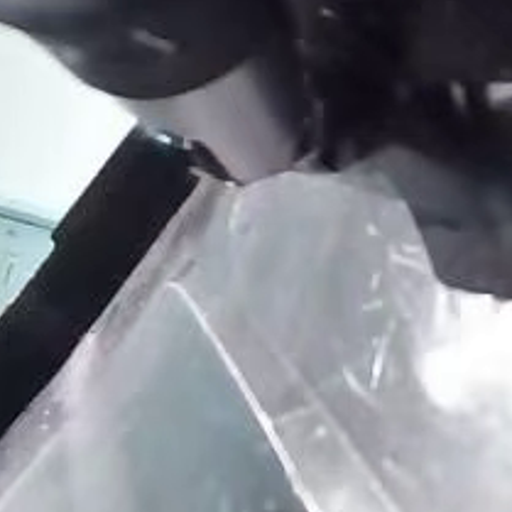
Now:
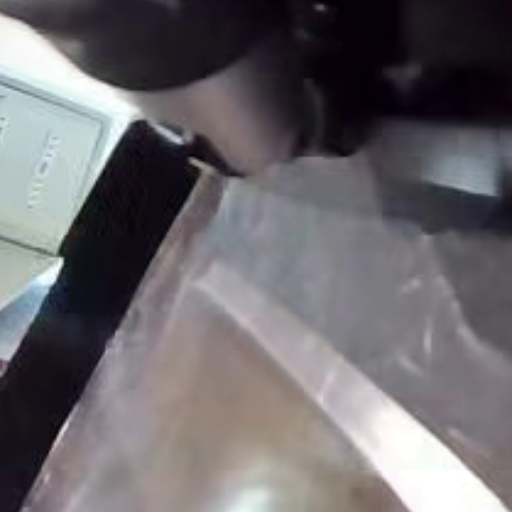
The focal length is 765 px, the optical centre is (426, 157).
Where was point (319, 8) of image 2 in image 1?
on the gripper
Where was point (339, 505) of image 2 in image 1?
moved
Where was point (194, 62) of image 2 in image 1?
on the gripper
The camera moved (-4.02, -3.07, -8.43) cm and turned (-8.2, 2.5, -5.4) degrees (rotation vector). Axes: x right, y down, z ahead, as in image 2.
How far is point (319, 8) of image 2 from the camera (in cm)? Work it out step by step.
Match in image 1: it moves with the camera, so can't triangulate
Depth ~ 9.6 cm
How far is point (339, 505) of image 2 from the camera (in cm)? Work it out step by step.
Match in image 1: it moved, so can't triangulate
Depth ~ 8.4 cm
